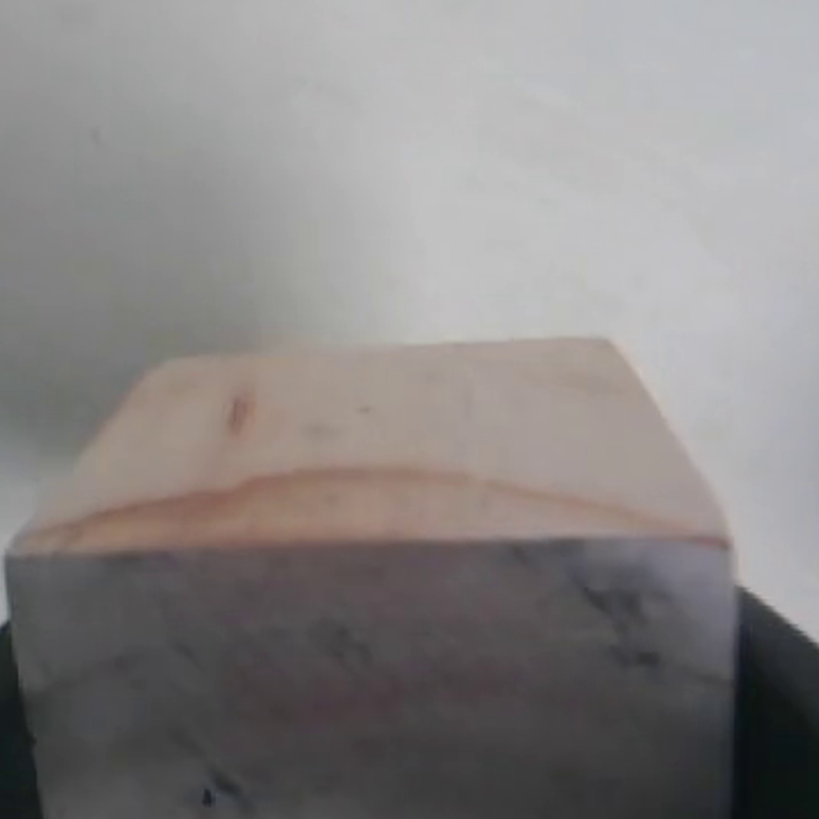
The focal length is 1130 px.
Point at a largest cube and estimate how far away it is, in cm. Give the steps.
Pixel: (375, 620)
Endpoints: (17, 648), (732, 648)
Size in pixels = 732 − 17 = 715 px
Real size ≈ 5.6 cm
Distance = focal length × real size ÷ size in pixels = 1130 × 5.6 ÷ 715 = 8.9 cm
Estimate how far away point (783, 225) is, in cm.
18.3
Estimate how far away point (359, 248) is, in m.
0.188
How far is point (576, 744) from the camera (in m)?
0.089
